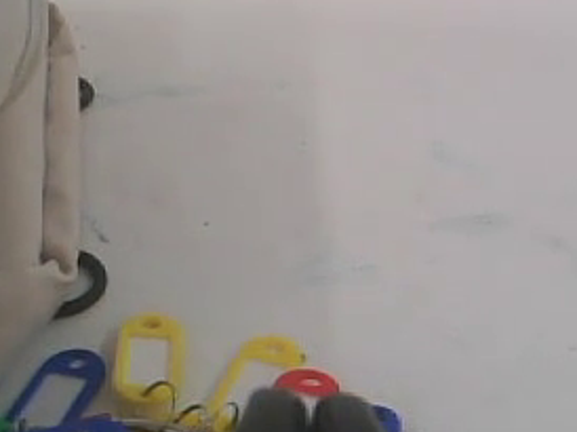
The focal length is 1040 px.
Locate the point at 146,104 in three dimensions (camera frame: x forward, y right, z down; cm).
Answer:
(49.4, -6.8, -5.3)

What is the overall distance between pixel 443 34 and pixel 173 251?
22.6 centimetres

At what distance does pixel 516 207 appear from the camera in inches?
17.04

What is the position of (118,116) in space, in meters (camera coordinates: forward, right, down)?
(0.485, -0.079, -0.046)

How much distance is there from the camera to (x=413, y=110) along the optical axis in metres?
0.49

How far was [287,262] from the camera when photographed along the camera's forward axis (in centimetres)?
40.2

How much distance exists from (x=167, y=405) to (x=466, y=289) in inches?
4.94

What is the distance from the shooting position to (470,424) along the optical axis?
339 mm

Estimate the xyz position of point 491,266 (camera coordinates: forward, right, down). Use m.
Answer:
(0.402, 0.079, 0.020)

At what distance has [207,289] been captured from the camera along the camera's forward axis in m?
0.39

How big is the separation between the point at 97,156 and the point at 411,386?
0.18 m

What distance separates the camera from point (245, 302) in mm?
384

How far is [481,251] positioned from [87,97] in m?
0.20

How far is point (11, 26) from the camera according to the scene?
27.7 centimetres

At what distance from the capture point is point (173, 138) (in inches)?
18.54

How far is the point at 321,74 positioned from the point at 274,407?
0.42 metres

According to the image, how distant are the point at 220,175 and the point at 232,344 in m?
0.10

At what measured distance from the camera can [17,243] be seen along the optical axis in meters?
0.35
